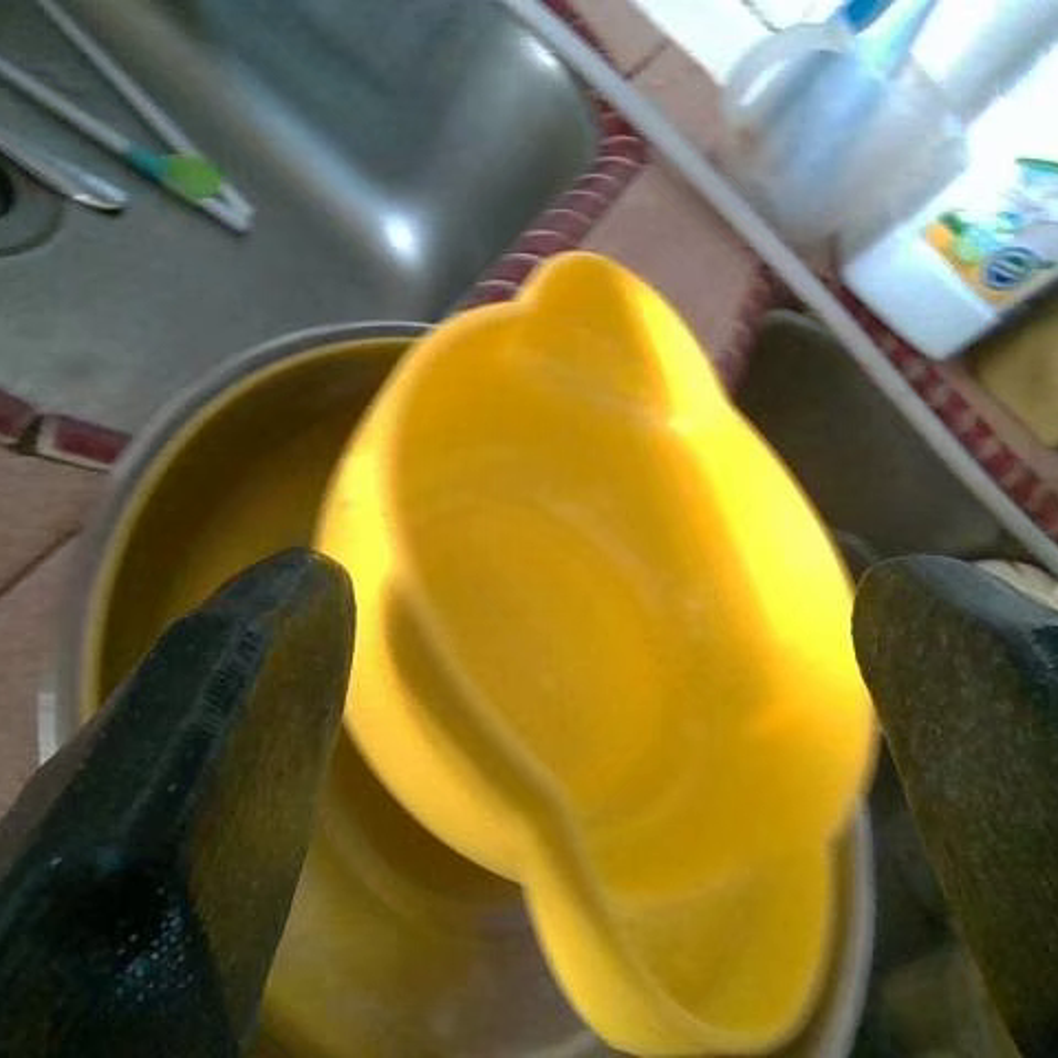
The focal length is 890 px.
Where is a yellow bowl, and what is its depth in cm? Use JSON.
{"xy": [609, 693], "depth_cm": 19.6}
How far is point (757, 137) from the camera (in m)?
0.362
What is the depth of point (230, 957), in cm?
6.7
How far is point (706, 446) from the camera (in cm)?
21.0
